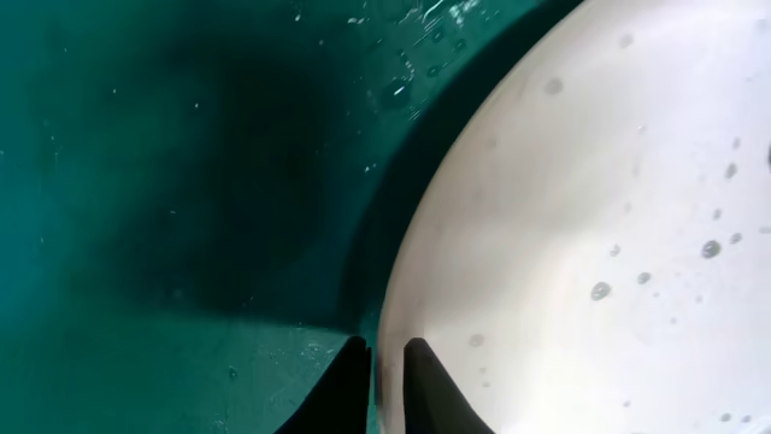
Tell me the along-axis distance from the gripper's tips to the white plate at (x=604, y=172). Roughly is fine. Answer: Roughly 2 centimeters.
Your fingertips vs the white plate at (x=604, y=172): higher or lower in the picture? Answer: In the picture, the fingertips appear lower than the white plate at (x=604, y=172).
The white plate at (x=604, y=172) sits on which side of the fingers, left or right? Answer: Right, that's it.
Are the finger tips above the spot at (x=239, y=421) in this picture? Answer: Yes.
